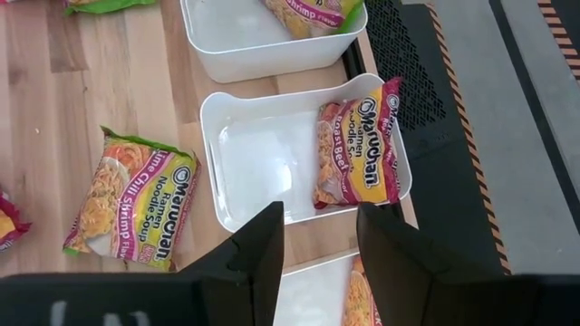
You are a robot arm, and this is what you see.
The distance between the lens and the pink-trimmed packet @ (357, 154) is 290 millimetres.
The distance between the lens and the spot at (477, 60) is 1472 millimetres.
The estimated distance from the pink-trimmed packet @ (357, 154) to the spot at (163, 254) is 219 millimetres.
